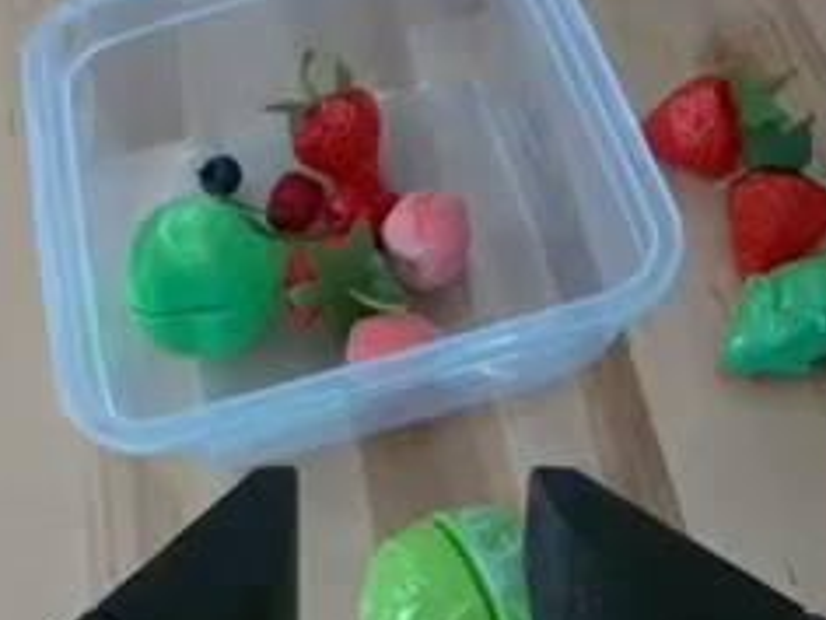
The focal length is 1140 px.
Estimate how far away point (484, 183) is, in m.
0.396
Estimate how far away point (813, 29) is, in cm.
41.0
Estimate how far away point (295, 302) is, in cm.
37.3
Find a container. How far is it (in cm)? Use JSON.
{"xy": [120, 68], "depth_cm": 40.4}
